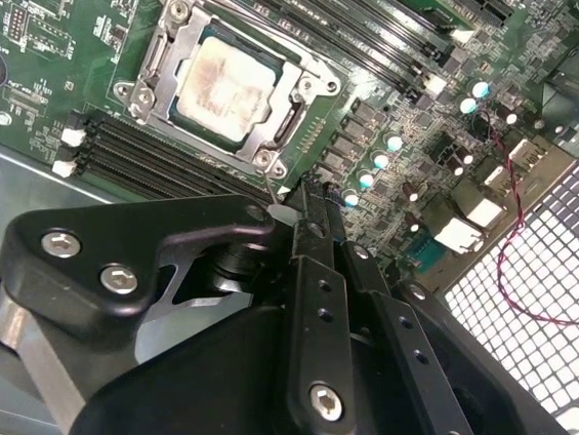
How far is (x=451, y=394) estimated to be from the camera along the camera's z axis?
0.075 metres

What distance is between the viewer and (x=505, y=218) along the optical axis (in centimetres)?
22.2

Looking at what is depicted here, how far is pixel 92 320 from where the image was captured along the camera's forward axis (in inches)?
2.55

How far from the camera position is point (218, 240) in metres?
0.098

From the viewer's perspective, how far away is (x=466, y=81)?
0.211m

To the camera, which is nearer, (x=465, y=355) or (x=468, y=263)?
(x=465, y=355)

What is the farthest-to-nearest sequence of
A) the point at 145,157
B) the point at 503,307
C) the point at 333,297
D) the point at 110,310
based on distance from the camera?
the point at 145,157 > the point at 503,307 > the point at 333,297 > the point at 110,310

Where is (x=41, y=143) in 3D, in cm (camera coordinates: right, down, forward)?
(-14.0, -4.2, 22.6)

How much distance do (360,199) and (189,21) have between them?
0.440ft

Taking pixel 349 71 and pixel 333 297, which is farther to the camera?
pixel 349 71

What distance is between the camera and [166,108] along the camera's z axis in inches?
8.26

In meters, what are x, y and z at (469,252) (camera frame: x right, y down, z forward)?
(0.105, 0.021, 0.236)

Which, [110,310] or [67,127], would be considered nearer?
[110,310]

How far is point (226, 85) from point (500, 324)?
7.05 inches

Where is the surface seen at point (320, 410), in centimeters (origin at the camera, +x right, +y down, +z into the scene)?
(0.5, 2.9, 6.0)

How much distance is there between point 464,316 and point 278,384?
0.607 ft

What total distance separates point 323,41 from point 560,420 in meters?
0.187

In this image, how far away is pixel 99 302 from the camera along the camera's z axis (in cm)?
6.4

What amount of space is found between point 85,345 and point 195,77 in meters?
0.162

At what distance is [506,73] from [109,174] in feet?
0.733

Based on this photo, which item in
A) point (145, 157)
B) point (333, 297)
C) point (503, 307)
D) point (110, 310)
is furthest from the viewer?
point (145, 157)

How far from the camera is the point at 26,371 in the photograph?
74 millimetres

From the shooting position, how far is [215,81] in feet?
0.663
